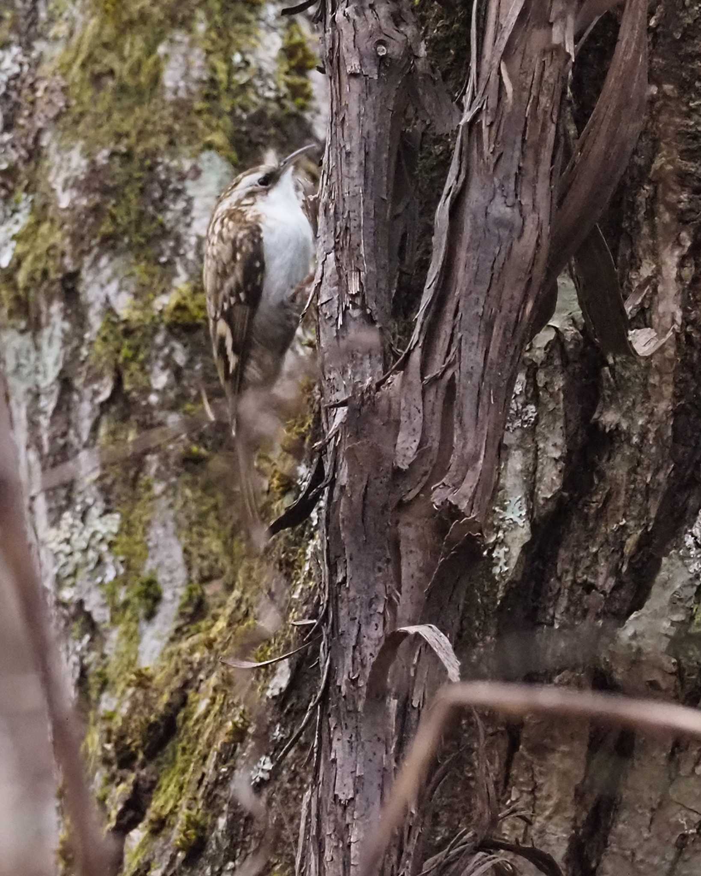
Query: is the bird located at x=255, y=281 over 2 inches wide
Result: No
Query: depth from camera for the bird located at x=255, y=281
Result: Approx. 19.1 inches
